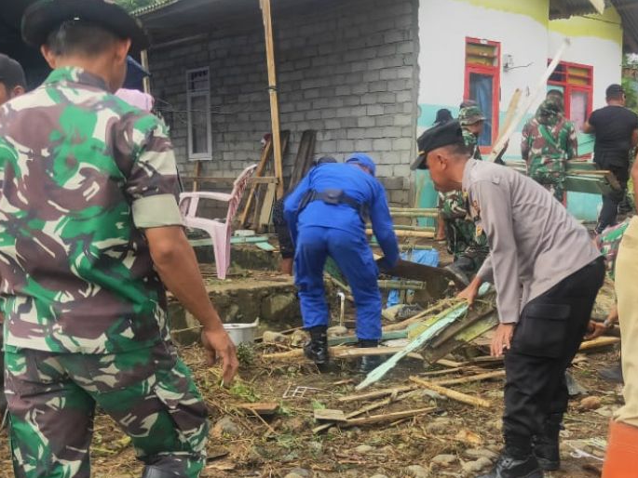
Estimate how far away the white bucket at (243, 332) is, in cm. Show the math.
Endpoints: (223, 328), (258, 328)
Real size: about 26.5 cm
Size in the image = 258 - 223 = 35 px
Focal length: about 750 px
Depth = focal length * real size / size in the image = 750 * 26.5 / 35 = 567.9 cm
